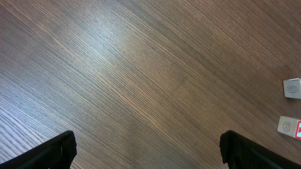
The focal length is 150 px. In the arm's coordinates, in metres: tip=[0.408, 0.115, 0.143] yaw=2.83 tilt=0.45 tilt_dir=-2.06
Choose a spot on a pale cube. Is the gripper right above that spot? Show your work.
Pale cube: pixel (293, 88)
Where the gripper would land: (142, 104)
Gap right in the picture ≈ 0.252 m
Gap up in the picture ≈ 0.031 m
Picture right, in the arm's axes = (cos(yaw), sin(yaw)) = (cos(2.83), sin(2.83)) = (-0.952, 0.307)
Picture up, in the arm's axes = (-sin(yaw), cos(yaw)) = (-0.307, -0.952)
Move = gap right × picture right + gap up × picture up = 0.252 × (-0.952, 0.307) + 0.031 × (-0.307, -0.952) = (-0.249, 0.048) m
New position = tip + move = (0.408, 0.115) + (-0.249, 0.048) = (0.159, 0.163) m
Length of the move = √((-0.249)² + 0.048²) = 0.254 m
Lined up (within 0.02 m)? 0.254 ≥ 0.02, so no
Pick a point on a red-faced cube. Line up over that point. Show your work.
Red-faced cube: pixel (289, 126)
Where the gripper would land: (142, 104)
Gap right in the picture ≈ 0.248 m
Gap up in the picture ≈ -0.036 m
Picture right, in the arm's axes = (cos(yaw), sin(yaw)) = (cos(2.83), sin(2.83)) = (-0.952, 0.307)
Picture up, in the arm's axes = (-sin(yaw), cos(yaw)) = (-0.307, -0.952)
Move = gap right × picture right + gap up × picture up = 0.248 × (-0.952, 0.307) + (-0.036) × (-0.307, -0.952) = (-0.225, 0.110) m
New position = tip + move = (0.408, 0.115) + (-0.225, 0.110) = (0.183, 0.225) m
Length of the move = √((-0.225)² + 0.110²) = 0.250 m
Lined up to begin with (within 0.02 m)? 0.250 ≥ 0.02, so no
